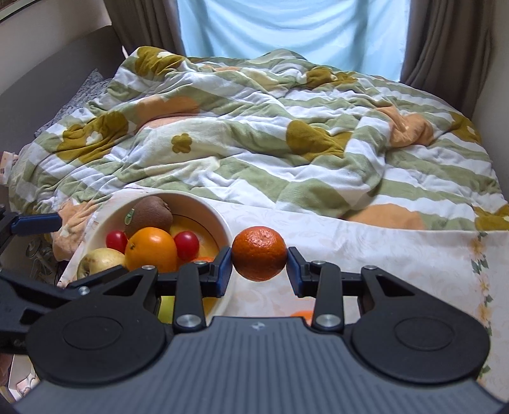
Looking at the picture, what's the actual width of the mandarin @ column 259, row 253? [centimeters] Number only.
3.1

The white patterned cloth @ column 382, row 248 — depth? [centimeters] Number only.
24.0

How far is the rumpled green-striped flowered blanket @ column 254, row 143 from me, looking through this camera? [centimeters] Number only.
61.6

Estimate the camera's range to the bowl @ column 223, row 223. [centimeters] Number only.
23.7

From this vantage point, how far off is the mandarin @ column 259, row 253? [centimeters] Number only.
12.5

